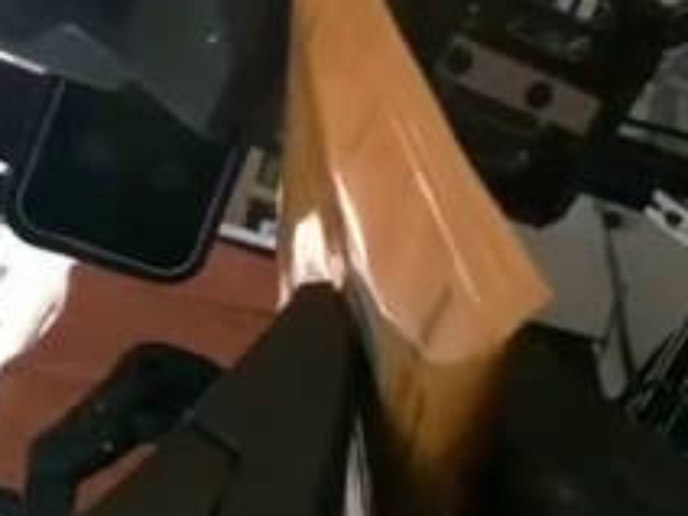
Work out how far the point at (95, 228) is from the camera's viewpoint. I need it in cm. 25.1
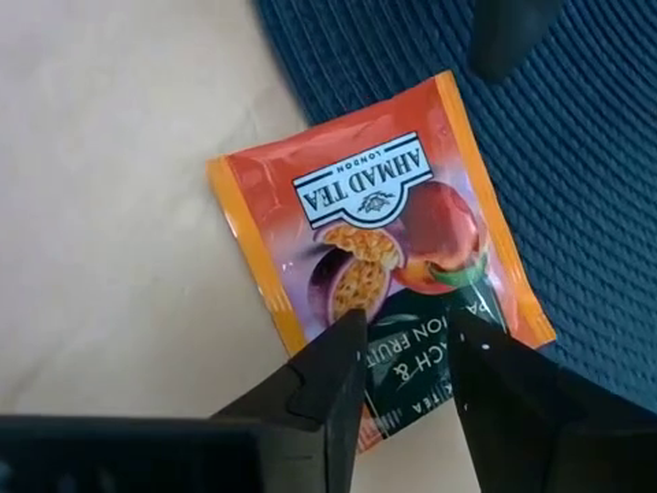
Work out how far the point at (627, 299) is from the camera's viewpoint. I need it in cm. 12.7
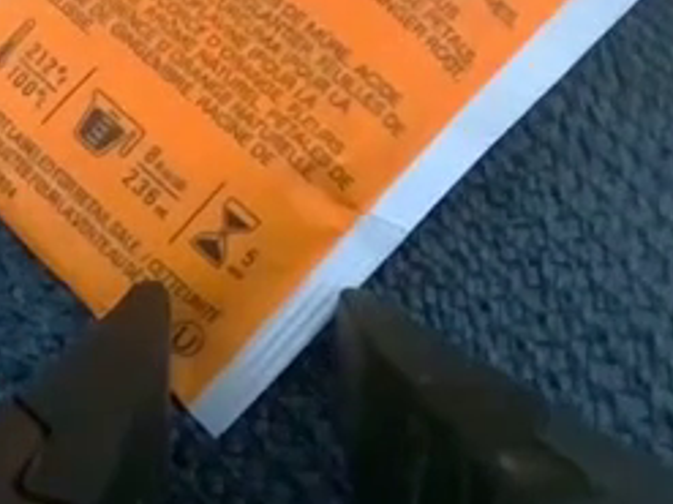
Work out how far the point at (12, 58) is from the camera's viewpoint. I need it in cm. 10.6
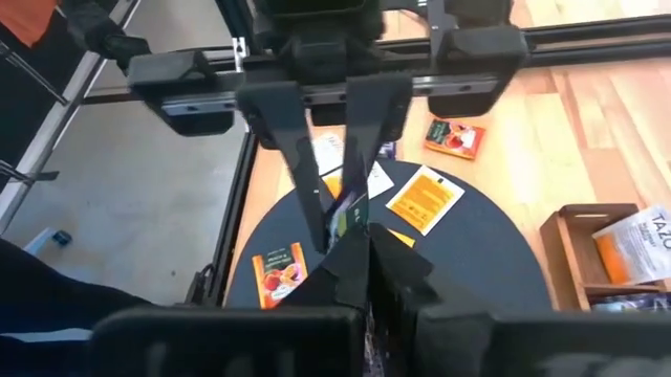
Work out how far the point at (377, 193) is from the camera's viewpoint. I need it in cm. 47.7
